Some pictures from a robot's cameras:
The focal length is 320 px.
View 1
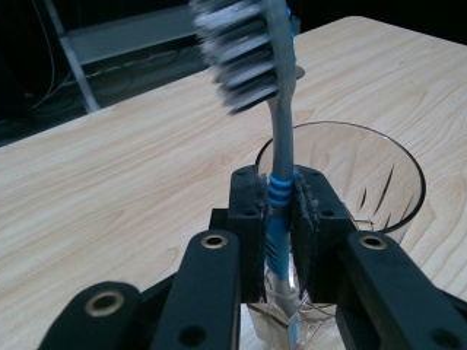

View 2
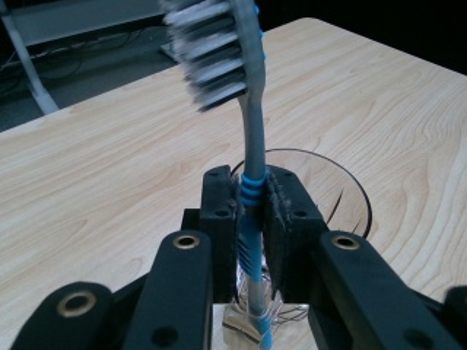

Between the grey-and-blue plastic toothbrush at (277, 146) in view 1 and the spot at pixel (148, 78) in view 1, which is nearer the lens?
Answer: the grey-and-blue plastic toothbrush at (277, 146) in view 1
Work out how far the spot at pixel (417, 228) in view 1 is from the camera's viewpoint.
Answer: about 9.3 inches
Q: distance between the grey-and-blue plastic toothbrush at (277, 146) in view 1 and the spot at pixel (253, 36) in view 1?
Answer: about 1.2 inches
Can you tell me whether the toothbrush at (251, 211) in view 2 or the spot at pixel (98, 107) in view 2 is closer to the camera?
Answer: the toothbrush at (251, 211) in view 2
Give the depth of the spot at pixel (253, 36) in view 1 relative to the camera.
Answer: about 2.9 inches
